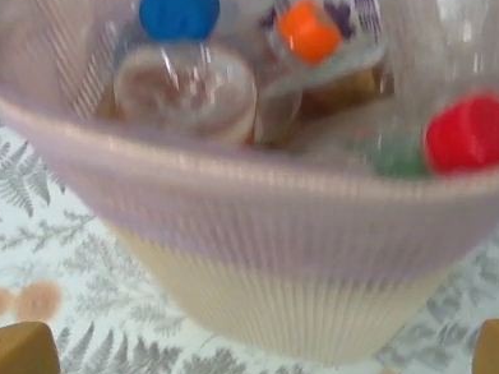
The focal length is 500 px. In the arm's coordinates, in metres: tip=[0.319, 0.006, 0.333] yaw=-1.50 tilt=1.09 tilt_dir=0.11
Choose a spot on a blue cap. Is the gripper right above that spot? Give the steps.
Blue cap: pixel (180, 1)
Going straight down, the gripper lands: below the image
Gap right in the image ≈ -0.036 m
Gap up in the image ≈ 0.146 m
Image right, in the arm's axes = (cos(yaw), sin(yaw)) = (cos(-1.50), sin(-1.50)) = (0.071, -0.997)
Image up, in the arm's axes = (-sin(yaw), cos(yaw)) = (0.997, 0.071)
Move = gap right × image right + gap up × image up = -0.036 × (0.071, -0.997) + 0.146 × (0.997, 0.071) = (0.143, 0.046) m
New position = tip + move = (0.319, 0.006) + (0.143, 0.046) = (0.462, 0.052) m
Length of the move = √(0.143² + 0.046²) = 0.150 m
Lined up (within 0.02 m)? 0.150 ≥ 0.02, so no
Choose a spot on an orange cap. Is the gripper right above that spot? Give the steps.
Orange cap: pixel (308, 31)
Going straight down, the gripper lands: below the image
Gap right in the image ≈ 0.017 m
Gap up in the image ≈ 0.164 m
Image right, in the arm's axes = (cos(yaw), sin(yaw)) = (cos(-1.50), sin(-1.50)) = (0.071, -0.997)
Image up, in the arm's axes = (-sin(yaw), cos(yaw)) = (0.997, 0.071)
Move = gap right × image right + gap up × image up = 0.017 × (0.071, -0.997) + 0.164 × (0.997, 0.071) = (0.165, -0.005) m
New position = tip + move = (0.319, 0.006) + (0.165, -0.005) = (0.484, 0.001) m
Length of the move = √(0.165² + (-0.005)²) = 0.165 m
Lined up (within 0.02 m)? 0.165 ≥ 0.02, so no
